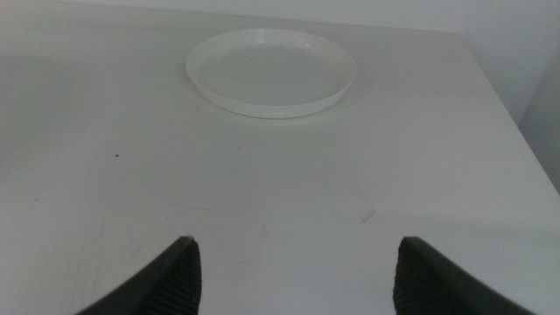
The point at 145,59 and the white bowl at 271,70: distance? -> 0.151 m
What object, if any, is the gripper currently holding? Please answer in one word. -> Nothing
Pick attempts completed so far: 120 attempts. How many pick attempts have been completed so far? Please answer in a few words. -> 120 attempts
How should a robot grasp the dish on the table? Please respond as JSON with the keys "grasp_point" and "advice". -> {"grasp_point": "rim", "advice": "Place one finger on each side of the rim wall, close gently, and keep the dish level while lifting."}
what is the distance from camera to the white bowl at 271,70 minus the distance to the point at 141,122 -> 0.087 m
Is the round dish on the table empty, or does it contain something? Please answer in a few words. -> It appears empty.
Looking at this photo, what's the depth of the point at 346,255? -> 0.273 m
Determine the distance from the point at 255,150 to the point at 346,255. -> 0.128 m
